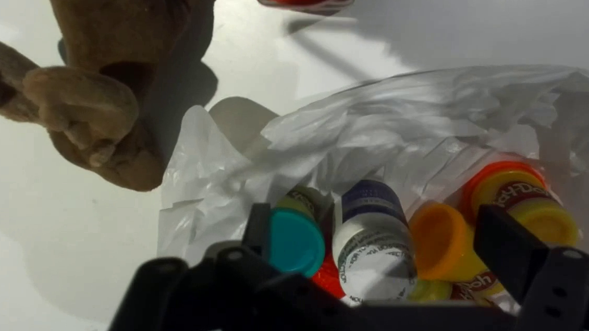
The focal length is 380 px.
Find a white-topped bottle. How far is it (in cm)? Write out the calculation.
Pixel: (376, 266)
Edges: (332, 244), (411, 236)
Apparent size = sqrt((411 - 332)^2 + (244 - 236)^2) = 79 px
Physical size ≈ 4.3 cm
Depth = focal length * physical size / apparent size = 380 * 4.3 / 79 = 20.7 cm
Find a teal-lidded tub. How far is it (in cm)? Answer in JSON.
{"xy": [295, 243], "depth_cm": 22.9}
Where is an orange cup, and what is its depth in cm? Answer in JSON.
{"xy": [436, 240], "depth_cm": 23.9}
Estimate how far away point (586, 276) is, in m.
0.103
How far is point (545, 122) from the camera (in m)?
0.216
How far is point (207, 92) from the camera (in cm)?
25.4
